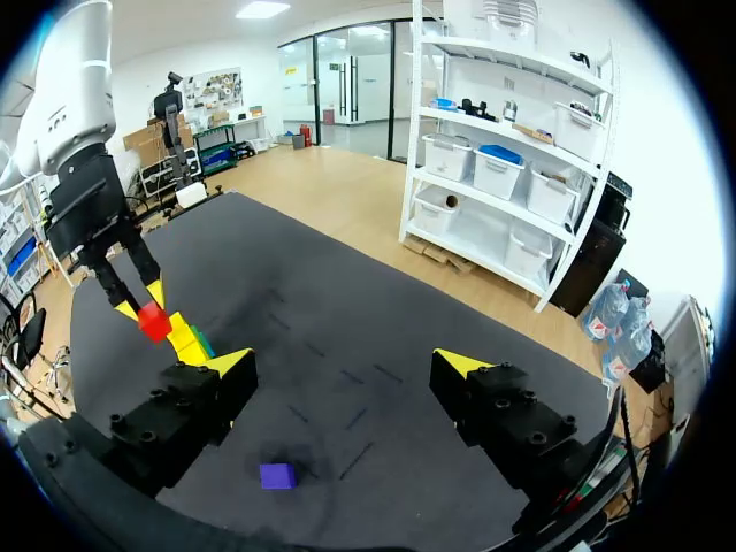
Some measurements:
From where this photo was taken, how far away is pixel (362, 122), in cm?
I'd estimate 318.5 cm.
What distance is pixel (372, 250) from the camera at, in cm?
166.7 cm, roughly.
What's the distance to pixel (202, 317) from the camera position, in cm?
That's 35.5 cm.
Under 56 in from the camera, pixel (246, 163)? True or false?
false
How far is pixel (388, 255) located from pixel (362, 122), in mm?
approx 2623 mm
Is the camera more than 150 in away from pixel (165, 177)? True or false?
false
